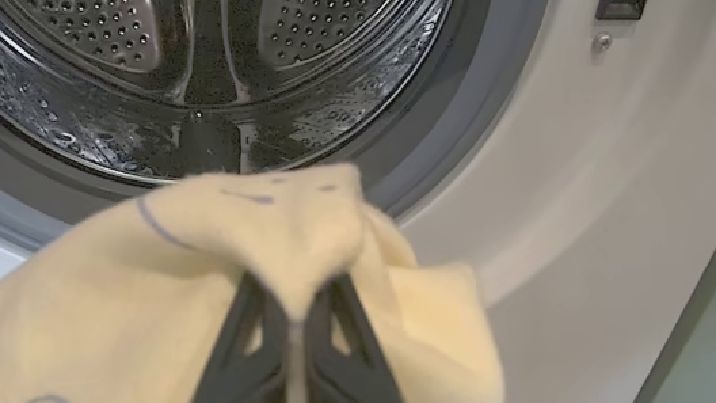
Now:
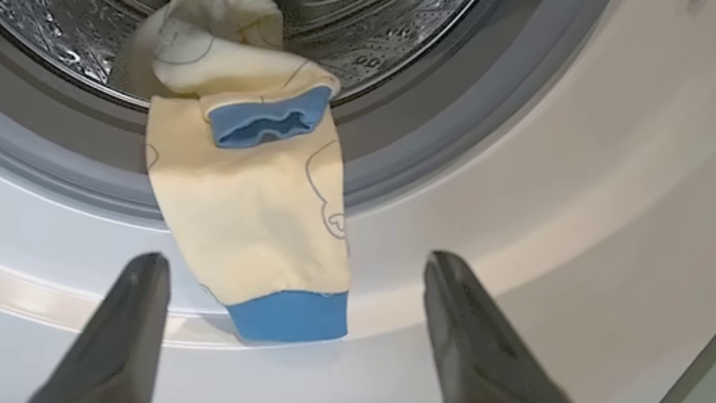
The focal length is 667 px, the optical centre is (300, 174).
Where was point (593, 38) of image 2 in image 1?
[517, 92]
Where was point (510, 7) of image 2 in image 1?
[446, 72]
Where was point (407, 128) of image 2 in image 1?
[372, 180]
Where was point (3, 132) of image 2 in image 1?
[22, 217]
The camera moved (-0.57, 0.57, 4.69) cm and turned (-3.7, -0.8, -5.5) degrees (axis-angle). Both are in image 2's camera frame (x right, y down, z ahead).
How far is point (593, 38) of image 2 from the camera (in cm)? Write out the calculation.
In image 1: (517, 92)
Lens distortion: small
Corrected for the turn = (517, 92) rotated by (3.7, 0.8, 5.5) degrees = (538, 69)
Parallax in x = 538 - 593 = -55 px
Pixels from centre = 538 - 300 = 238 px
Depth = (focal length * move right - pixels from centre * move ahead) / parallax = (667 * (-0.57) - 238 * 4.69) / (-55) = (-380.19 - 1116.22) / (-55) = -1496.41 / (-55) = 27.2 cm
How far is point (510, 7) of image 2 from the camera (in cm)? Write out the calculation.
In image 1: (446, 72)
Lens distortion: small
Corrected for the turn = (446, 72) rotated by (3.7, 0.8, 5.5) degrees = (469, 42)
Parallax in x = 469 - 510 = -41 px
Pixels from centre = 469 - 300 = 169 px
Depth = (focal length * move right - pixels from centre * move ahead) / parallax = (667 * (-0.57) - 169 * 4.69) / (-41) = (-380.19 - 792.61) / (-41) = -1172.8 / (-41) = 28.6 cm
